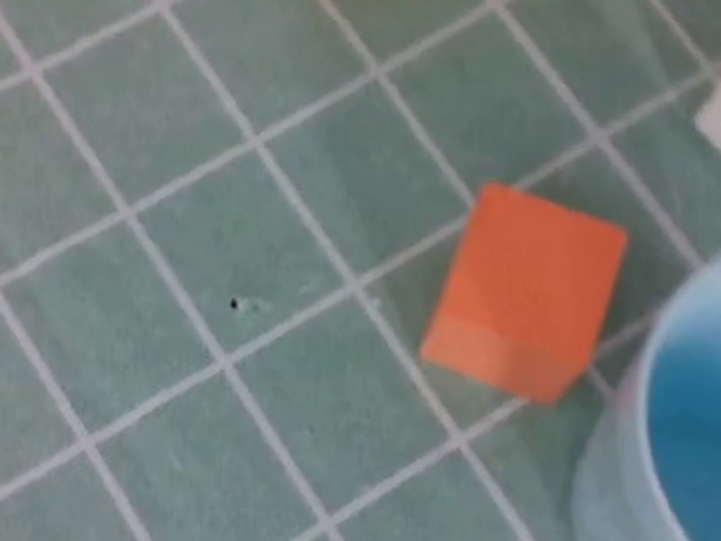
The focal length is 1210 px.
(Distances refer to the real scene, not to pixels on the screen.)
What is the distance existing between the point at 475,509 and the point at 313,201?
94 millimetres

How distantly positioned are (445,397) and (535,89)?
3.83 inches

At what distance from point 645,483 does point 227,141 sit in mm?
162

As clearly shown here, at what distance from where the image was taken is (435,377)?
31.8 cm

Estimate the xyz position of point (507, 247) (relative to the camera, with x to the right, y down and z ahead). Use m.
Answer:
(0.035, -0.005, 0.295)

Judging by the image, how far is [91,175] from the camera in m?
0.328

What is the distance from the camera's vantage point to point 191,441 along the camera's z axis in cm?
30.3

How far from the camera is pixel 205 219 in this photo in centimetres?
32.7

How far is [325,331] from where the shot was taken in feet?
1.047

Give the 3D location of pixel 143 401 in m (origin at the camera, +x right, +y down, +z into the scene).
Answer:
(-0.056, 0.034, 0.306)

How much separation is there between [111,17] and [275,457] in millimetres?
136

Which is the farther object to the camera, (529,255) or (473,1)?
(473,1)

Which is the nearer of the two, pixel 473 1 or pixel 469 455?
pixel 469 455

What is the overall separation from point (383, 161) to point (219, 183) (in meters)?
0.046

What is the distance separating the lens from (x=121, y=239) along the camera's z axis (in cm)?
32.2

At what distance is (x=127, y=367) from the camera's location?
0.309 m

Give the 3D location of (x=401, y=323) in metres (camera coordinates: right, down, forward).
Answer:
(0.011, 0.014, 0.322)

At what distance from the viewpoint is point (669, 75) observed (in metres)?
0.362

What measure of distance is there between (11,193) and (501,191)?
0.130 m

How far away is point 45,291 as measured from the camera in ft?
1.031

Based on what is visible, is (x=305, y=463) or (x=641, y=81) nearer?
(x=305, y=463)
